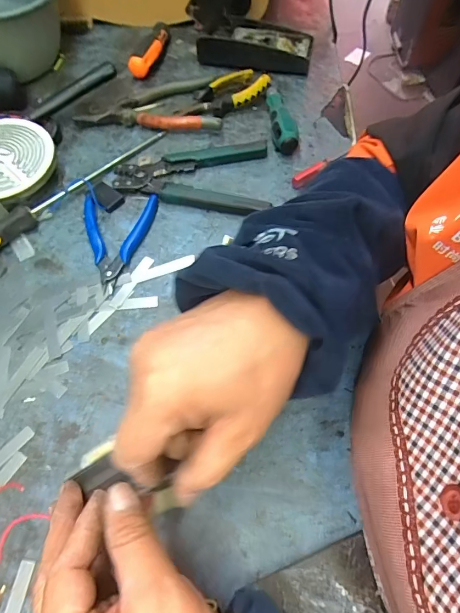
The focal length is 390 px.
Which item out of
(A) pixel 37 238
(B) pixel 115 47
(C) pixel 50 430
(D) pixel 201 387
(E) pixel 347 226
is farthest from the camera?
(B) pixel 115 47

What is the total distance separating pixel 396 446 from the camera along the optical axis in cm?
23.8

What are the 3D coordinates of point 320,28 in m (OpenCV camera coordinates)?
(0.144, -0.444, 0.626)

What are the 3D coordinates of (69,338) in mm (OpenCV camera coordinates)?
(-153, 30, 373)

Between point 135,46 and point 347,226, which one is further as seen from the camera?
point 135,46

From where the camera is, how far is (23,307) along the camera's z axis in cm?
38.9

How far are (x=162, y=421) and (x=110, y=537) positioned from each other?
82 mm

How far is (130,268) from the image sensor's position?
41.0cm

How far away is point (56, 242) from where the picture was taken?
0.425 meters

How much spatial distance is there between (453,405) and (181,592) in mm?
173

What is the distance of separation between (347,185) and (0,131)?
40.3 cm

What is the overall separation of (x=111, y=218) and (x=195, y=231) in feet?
0.317

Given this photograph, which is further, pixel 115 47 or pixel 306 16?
pixel 306 16

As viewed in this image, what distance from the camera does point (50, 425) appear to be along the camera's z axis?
1.105 feet

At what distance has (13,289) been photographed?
401 mm

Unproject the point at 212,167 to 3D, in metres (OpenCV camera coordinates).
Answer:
(-0.021, -0.167, 0.471)

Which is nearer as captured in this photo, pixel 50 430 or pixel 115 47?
pixel 50 430

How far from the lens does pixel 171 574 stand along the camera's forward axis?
0.657 ft

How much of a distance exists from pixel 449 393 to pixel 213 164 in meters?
0.363

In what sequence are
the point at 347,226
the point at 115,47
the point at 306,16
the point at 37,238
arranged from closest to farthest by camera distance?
the point at 347,226, the point at 37,238, the point at 115,47, the point at 306,16

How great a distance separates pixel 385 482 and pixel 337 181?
212 mm

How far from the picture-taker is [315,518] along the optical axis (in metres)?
0.302

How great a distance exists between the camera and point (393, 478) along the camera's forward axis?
0.772 ft
